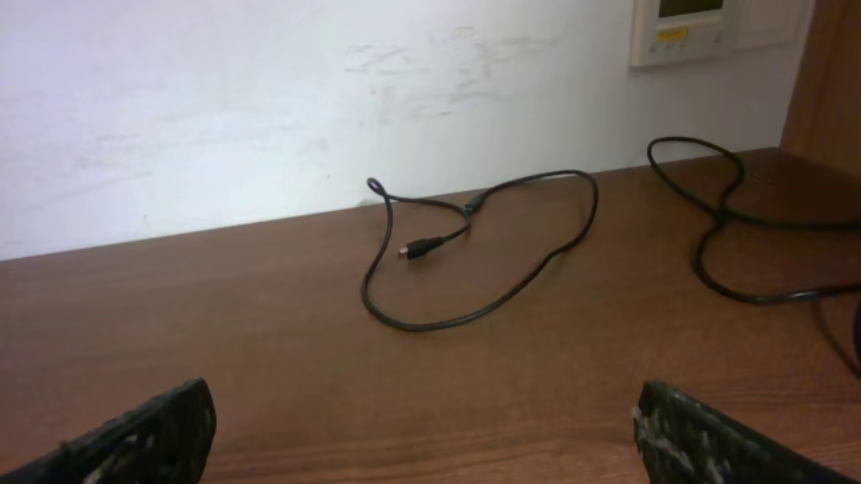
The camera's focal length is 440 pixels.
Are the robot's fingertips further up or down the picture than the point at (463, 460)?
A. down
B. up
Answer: B
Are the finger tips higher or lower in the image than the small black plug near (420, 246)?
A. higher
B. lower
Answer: B
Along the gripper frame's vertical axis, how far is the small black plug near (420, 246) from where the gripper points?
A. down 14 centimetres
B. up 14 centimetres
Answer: A
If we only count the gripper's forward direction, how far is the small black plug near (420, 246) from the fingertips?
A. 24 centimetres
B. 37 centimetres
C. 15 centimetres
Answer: B
